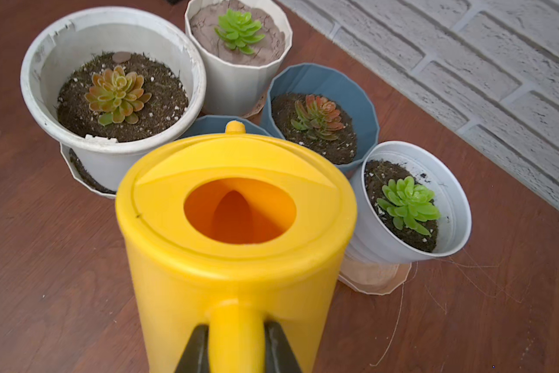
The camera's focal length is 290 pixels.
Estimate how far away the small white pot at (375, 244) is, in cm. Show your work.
Real size ≈ 13.6 cm
Edges: (407, 262), (414, 144)
Apparent size = √((414 − 407)² + (262 − 144)²) = 118 px
Distance = focal length × real size / apparent size = 290 × 13.6 / 118 = 33.4 cm
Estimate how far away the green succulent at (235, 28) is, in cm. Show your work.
Real size ≈ 5.6 cm
Edges: (218, 17), (256, 42)
Apparent size = √((256 − 218)² + (42 − 17)²) = 45 px
Distance = focal length × real size / apparent size = 290 × 5.6 / 45 = 36.1 cm
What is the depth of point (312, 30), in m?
0.622
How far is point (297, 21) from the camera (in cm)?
62.3
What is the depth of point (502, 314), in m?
0.422
